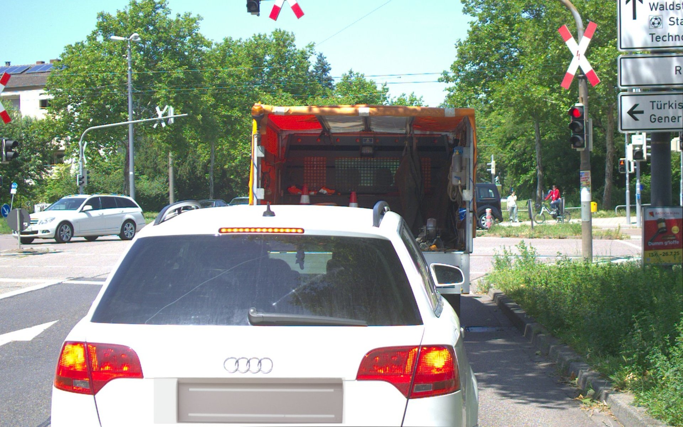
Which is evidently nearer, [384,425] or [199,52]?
[384,425]

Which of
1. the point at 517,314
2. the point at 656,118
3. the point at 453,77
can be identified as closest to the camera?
the point at 517,314

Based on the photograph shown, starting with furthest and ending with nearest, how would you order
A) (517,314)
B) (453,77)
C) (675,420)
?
(453,77)
(517,314)
(675,420)

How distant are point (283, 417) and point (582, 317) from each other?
7680 millimetres

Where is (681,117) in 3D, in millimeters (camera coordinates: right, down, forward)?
(5137, -1360, 18282)

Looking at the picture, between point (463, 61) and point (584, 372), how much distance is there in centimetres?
6244

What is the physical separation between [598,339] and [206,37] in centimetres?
6947

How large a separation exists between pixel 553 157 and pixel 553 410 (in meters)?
68.2

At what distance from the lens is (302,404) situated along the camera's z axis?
4.42 m

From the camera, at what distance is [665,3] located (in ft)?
60.1

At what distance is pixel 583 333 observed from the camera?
1125 centimetres

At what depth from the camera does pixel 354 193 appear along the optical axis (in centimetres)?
1501

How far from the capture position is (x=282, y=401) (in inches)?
171

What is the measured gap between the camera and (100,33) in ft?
260

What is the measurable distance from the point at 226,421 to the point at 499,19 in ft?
227

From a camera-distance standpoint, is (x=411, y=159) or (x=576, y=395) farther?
(x=411, y=159)

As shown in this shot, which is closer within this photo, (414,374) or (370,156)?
(414,374)

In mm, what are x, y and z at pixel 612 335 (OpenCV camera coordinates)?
(2204, 1012, 9852)

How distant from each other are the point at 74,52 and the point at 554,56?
31.8 metres

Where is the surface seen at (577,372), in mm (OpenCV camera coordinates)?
(1971, 1340, 10067)

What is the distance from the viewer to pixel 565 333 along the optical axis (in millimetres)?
11641

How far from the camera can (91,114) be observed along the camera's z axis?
77357mm

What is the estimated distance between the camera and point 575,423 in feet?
26.5
